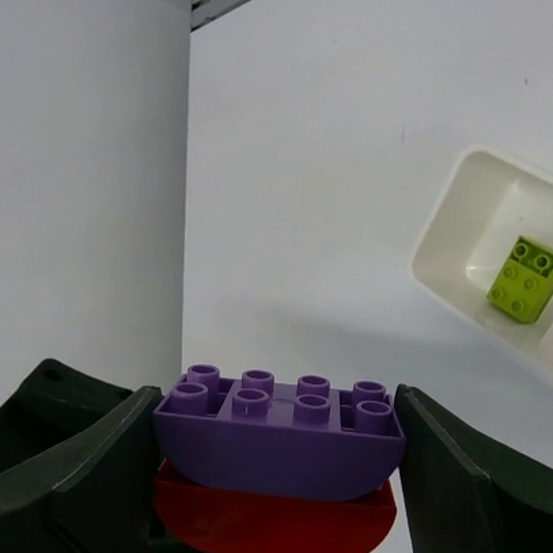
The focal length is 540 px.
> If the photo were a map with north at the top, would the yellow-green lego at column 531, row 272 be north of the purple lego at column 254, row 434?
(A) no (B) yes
(B)
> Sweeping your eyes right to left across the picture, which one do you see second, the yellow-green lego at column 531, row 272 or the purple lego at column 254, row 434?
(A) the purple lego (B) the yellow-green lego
(A)
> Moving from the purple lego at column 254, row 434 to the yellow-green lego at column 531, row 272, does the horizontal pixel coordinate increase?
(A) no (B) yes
(B)
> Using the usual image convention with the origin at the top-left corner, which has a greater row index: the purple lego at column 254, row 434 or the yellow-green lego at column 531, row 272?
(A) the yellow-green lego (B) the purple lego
(B)
